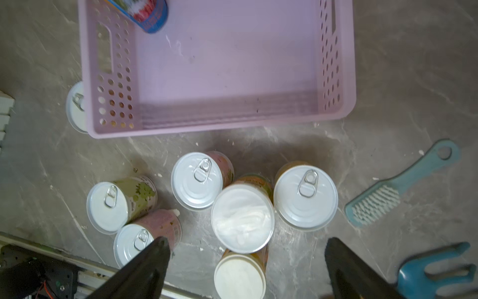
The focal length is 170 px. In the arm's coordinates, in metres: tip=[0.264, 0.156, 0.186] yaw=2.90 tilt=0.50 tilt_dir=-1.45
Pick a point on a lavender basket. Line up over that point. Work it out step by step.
Lavender basket: pixel (220, 65)
Going straight down, the gripper lands at: (260, 198)
Error right in the picture ≈ -0.077 m
Error up in the picture ≈ 0.184 m
Picture right, in the arm's axes = (cos(yaw), sin(yaw)) = (cos(2.90), sin(2.90)) = (-0.971, 0.239)
Picture up, in the arm's axes = (-sin(yaw), cos(yaw)) = (-0.239, -0.971)
Move = error right · picture right + error up · picture up = -0.077 · (-0.971, 0.239) + 0.184 · (-0.239, -0.971) = (0.031, -0.197) m
Goal = tip + move = (0.264, 0.156) + (0.031, -0.197) = (0.295, -0.041) m
Length of the move = √(0.031² + (-0.197)²) = 0.199 m
Lined up before the move (within 0.02 m)? 0.199 ≥ 0.02, so no
